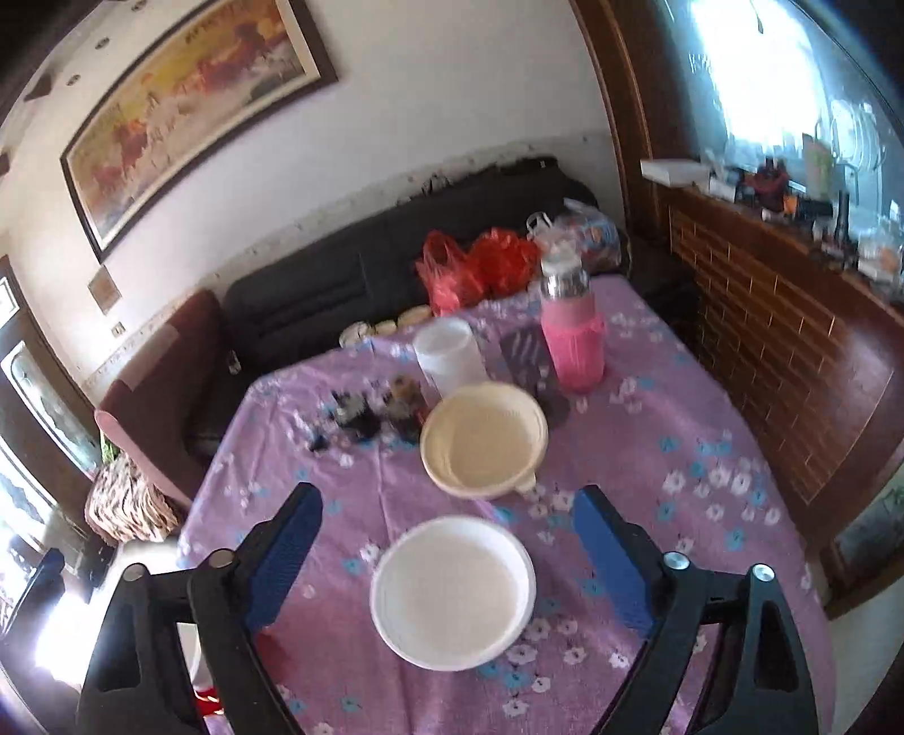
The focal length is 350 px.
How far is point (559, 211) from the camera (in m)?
1.248
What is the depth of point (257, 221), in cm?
144.0
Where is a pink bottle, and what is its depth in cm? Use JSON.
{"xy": [572, 328], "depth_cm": 39.1}
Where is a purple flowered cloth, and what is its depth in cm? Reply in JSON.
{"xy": [660, 437], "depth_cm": 35.5}
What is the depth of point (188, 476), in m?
1.239
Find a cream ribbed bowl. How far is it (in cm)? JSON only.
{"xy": [485, 437], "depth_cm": 43.7}
